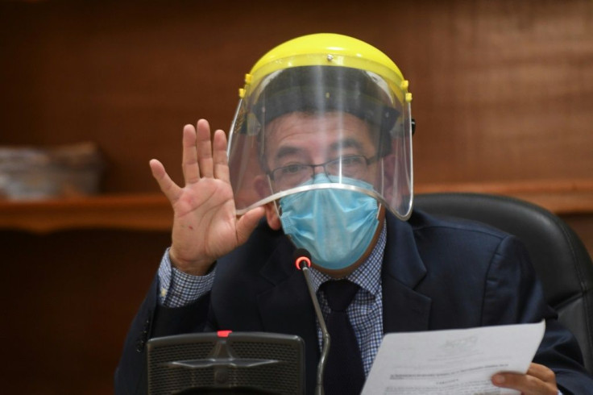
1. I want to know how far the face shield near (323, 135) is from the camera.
approx. 1.56 m
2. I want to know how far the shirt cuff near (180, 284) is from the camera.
approx. 1.65 m
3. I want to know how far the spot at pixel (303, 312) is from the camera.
approx. 1.71 m
